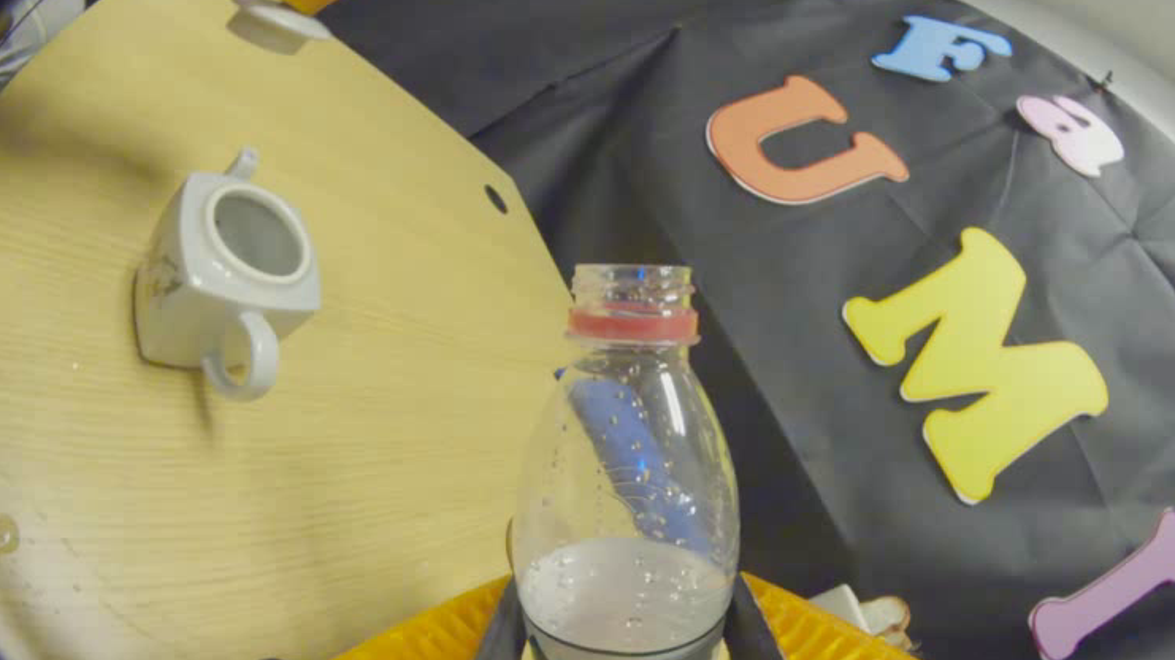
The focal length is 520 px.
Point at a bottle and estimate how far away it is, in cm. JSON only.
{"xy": [627, 484], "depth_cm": 11.9}
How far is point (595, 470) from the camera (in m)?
0.121
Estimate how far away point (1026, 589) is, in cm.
50.5
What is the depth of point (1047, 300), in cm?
59.8
